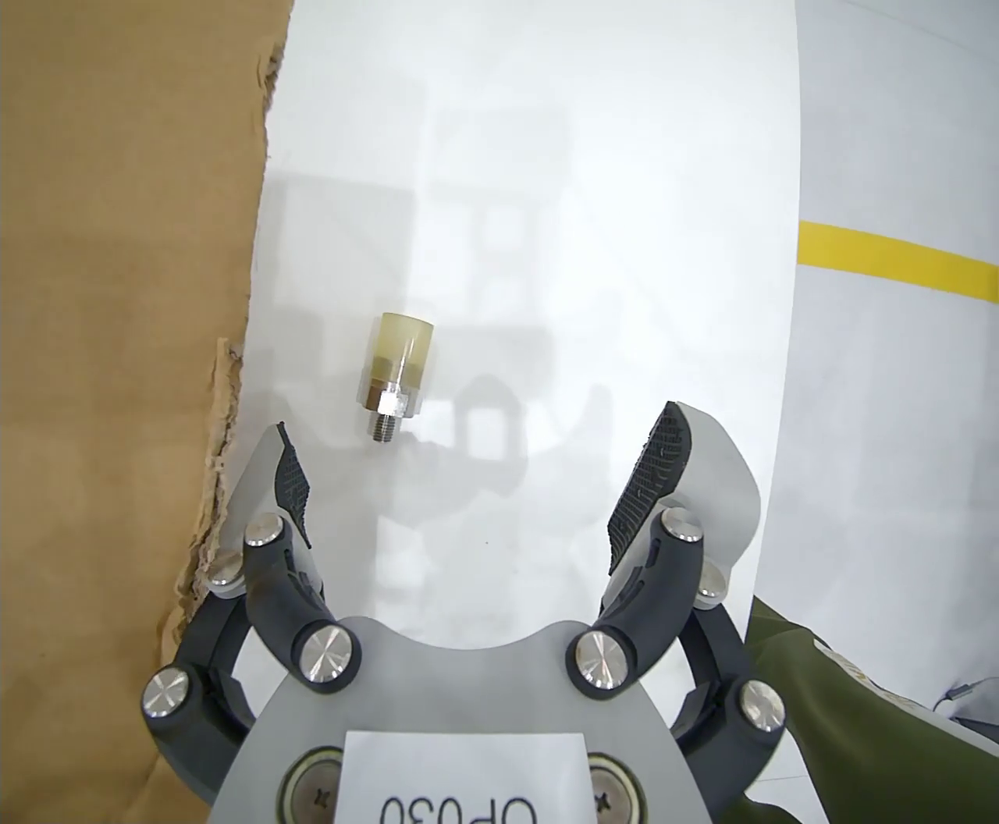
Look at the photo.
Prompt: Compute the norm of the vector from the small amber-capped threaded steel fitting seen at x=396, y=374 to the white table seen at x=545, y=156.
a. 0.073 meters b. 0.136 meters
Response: b. 0.136 meters

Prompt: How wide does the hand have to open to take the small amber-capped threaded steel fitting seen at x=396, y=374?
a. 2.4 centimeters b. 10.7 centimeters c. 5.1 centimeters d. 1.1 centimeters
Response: a. 2.4 centimeters

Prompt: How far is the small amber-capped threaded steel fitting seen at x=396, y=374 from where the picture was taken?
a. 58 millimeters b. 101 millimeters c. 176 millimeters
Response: c. 176 millimeters

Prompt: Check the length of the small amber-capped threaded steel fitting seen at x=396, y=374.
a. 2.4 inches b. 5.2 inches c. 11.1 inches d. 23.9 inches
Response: a. 2.4 inches

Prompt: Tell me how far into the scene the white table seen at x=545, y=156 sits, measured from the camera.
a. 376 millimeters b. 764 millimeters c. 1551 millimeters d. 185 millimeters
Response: d. 185 millimeters

